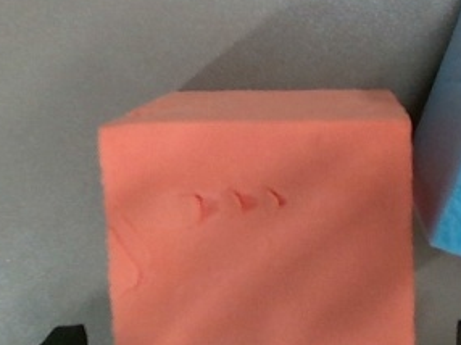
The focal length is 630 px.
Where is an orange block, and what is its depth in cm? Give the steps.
Location: (258, 205)
Endpoints: (109, 252), (409, 249)
Apparent size = √((409 - 109)² + (252 - 249)²) = 300 px
Physical size ≈ 6.0 cm
Depth = focal length · physical size / apparent size = 630 · 6.0 / 300 = 12.6 cm
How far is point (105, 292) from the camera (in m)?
0.186
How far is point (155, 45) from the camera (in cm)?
17.7
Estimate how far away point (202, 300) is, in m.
0.126
